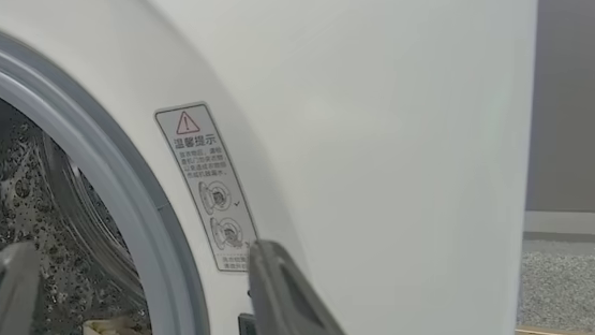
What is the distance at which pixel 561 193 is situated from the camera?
1189 mm

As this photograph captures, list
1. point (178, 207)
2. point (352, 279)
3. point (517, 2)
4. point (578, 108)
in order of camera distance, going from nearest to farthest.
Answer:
point (517, 2)
point (352, 279)
point (178, 207)
point (578, 108)

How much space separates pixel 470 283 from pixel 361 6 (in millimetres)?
105

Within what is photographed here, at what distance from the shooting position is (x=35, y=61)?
0.25m

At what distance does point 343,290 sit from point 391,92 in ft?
0.26

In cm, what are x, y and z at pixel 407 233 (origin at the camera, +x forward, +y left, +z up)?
(21.0, -3.8, -2.4)

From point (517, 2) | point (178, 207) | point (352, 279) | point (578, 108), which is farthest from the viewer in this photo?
point (578, 108)

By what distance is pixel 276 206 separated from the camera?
0.23 metres

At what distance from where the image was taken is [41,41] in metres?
0.25

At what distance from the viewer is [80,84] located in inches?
9.87

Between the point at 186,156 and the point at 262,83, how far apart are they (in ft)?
0.20

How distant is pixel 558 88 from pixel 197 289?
1.03 metres

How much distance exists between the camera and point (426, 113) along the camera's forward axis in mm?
196

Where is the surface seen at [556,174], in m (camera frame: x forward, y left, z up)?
(1.179, -0.482, -0.015)

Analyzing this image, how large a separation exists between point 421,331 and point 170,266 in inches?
4.68

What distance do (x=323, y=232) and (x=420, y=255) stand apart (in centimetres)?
3.5

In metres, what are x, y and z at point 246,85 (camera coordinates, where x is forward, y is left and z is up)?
(0.209, 0.020, 0.032)

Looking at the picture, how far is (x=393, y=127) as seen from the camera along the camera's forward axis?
0.20 m

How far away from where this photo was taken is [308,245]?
0.22 m

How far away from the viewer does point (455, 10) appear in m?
0.18

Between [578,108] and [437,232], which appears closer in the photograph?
[437,232]

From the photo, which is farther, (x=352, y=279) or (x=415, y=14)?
(x=352, y=279)

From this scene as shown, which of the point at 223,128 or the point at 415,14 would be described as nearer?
the point at 415,14
